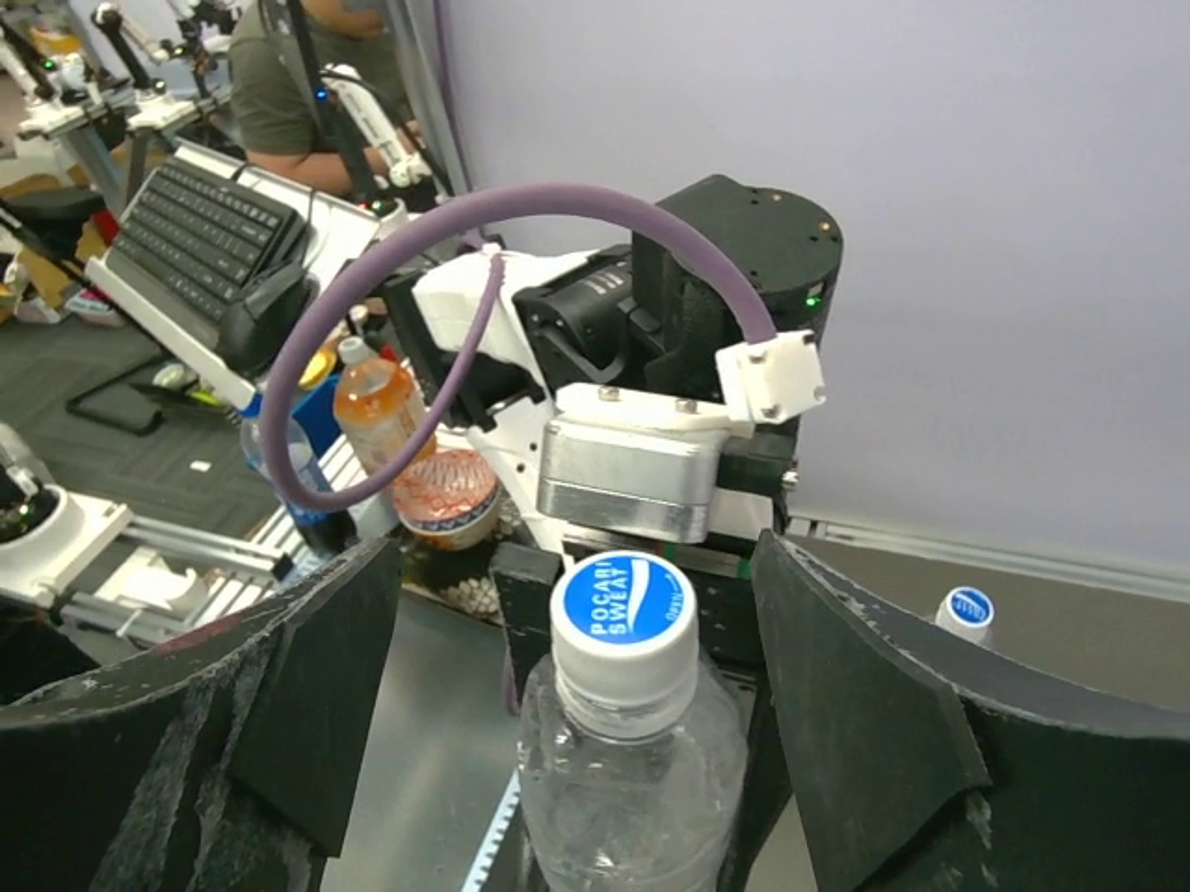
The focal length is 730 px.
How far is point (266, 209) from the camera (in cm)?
65.9
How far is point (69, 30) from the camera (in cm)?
277.3
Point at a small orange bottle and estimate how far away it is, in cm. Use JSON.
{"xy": [378, 398], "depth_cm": 86.2}
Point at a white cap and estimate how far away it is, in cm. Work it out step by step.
Position in the image: (621, 608)
Edge pixels: (620, 553), (630, 738)
Apparent size = sqrt((630 - 620)**2 + (738 - 553)**2) = 185 px
Physical size ~ 3.9 cm
Depth = focal length * physical size / apparent size = 730 * 3.9 / 185 = 15.4 cm
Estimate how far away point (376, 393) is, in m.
0.863
